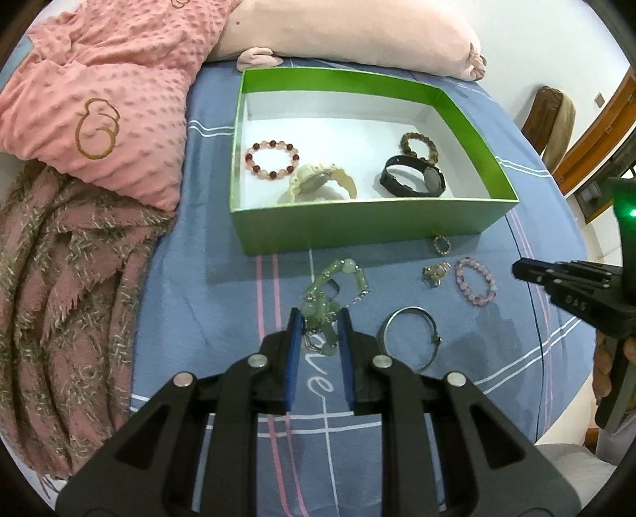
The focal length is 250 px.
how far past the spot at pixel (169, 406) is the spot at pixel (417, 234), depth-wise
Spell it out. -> seventeen centimetres
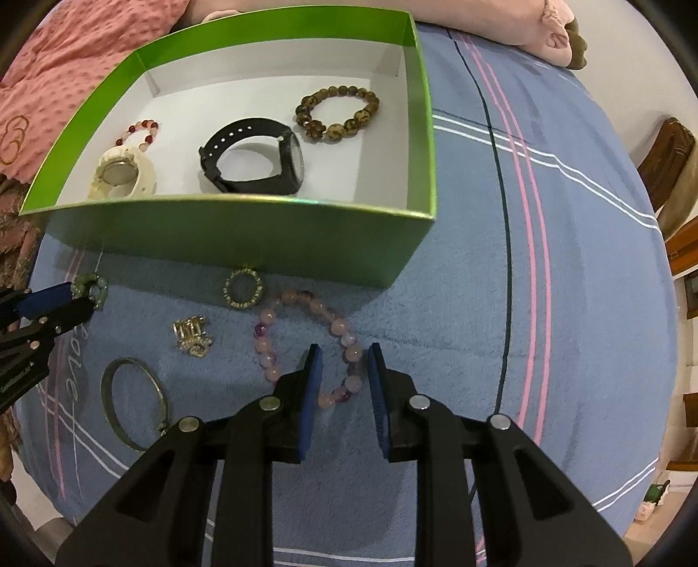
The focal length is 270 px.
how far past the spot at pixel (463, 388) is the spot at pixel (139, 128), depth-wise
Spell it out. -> five centimetres
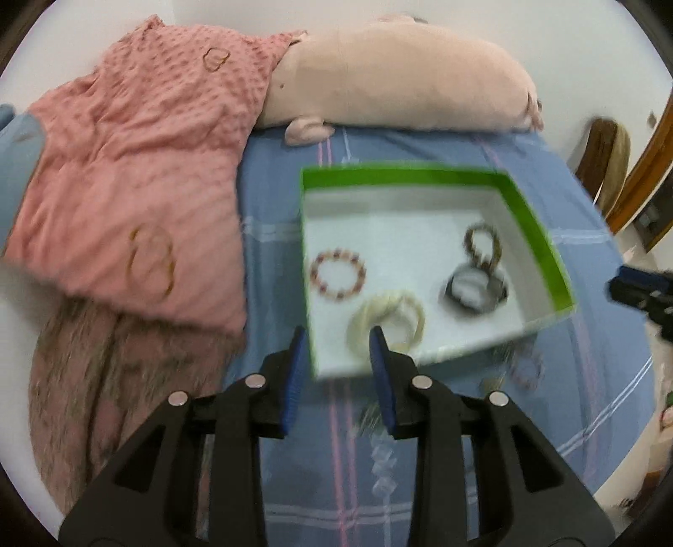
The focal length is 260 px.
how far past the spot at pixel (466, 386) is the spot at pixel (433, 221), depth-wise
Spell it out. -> ten centimetres
